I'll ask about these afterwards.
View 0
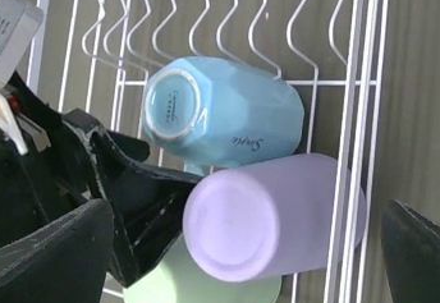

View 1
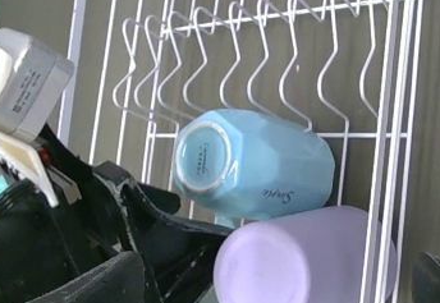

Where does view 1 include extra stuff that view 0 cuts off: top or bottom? top
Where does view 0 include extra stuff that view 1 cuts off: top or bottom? bottom
